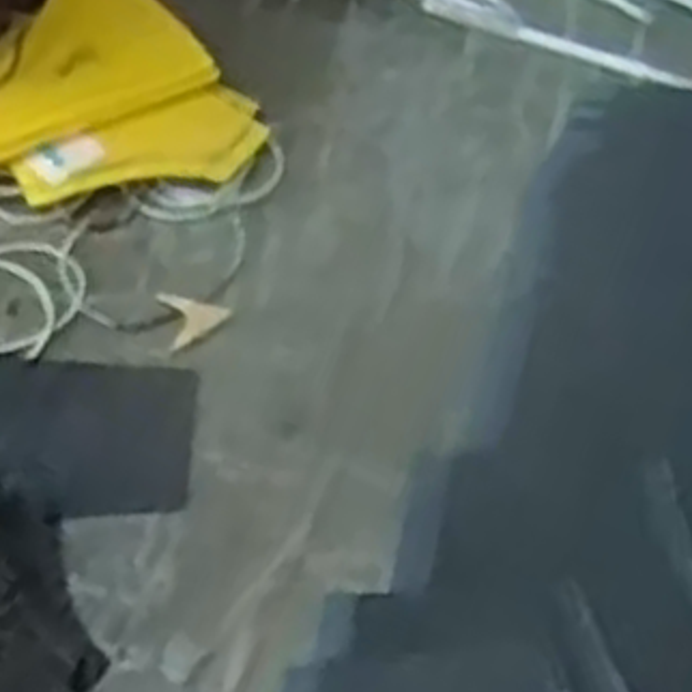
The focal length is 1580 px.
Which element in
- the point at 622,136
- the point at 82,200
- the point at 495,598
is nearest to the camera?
the point at 495,598

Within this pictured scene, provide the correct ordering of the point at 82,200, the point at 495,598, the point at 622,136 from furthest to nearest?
the point at 82,200 → the point at 622,136 → the point at 495,598

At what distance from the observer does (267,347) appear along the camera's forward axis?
0.534 m

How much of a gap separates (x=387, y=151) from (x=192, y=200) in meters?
0.073

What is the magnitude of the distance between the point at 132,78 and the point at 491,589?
24.5cm

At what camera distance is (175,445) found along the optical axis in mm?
508

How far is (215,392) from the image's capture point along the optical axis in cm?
52.2

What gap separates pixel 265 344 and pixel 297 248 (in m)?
0.042

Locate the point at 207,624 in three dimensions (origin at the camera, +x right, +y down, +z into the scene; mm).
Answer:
(-41, 83, 469)

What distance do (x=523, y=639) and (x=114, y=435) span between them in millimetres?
150

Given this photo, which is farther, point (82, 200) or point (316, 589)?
point (82, 200)

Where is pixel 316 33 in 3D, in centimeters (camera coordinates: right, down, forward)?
(-1.1, -11.9, 61.8)

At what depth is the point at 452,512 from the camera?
481mm

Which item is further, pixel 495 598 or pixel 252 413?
pixel 252 413

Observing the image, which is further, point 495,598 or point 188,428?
point 188,428

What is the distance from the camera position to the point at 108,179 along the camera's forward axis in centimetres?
57.4

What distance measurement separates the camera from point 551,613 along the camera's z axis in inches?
17.87

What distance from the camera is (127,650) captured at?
18.21 inches

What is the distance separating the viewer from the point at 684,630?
1.467 ft

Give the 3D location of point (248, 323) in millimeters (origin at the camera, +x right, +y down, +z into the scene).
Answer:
(-33, -7, 538)

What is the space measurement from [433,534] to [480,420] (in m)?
0.041

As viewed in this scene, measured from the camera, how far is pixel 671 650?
445mm

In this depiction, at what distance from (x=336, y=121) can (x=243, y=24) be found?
6.3 cm
